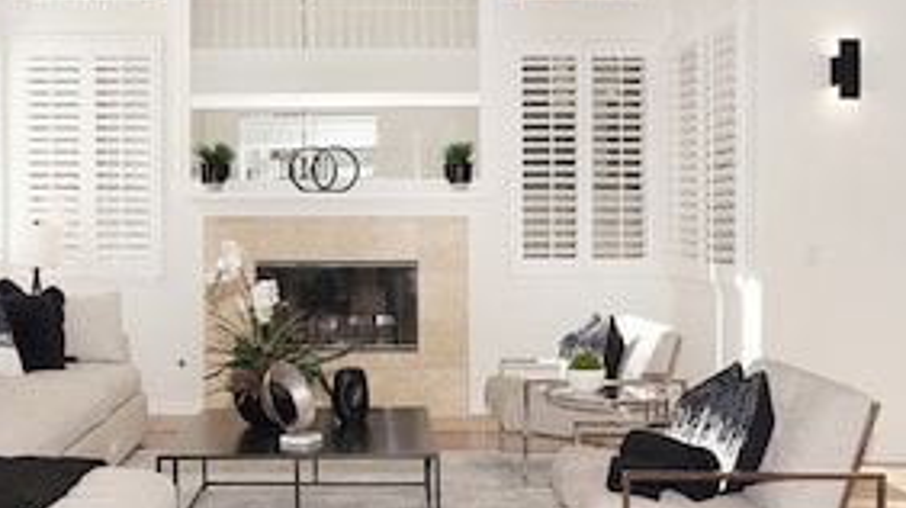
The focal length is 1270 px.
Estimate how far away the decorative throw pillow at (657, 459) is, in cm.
417.6
